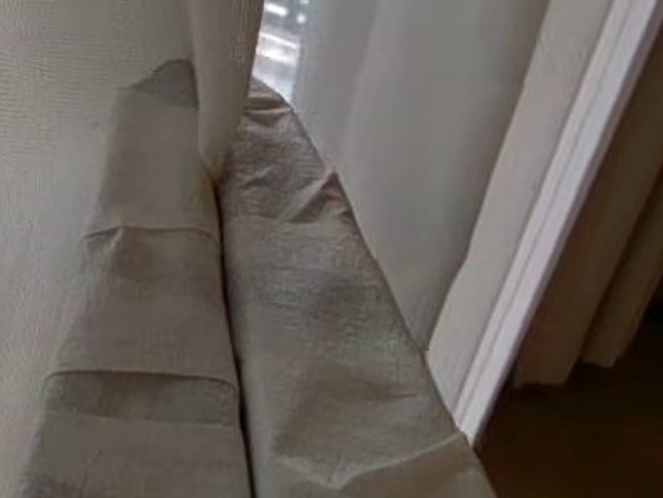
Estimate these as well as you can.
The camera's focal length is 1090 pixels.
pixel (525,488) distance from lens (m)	2.0
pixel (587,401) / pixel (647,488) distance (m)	0.2
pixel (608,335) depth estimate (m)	2.2
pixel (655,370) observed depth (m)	2.3
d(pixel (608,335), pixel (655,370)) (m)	0.2
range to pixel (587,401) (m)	2.2
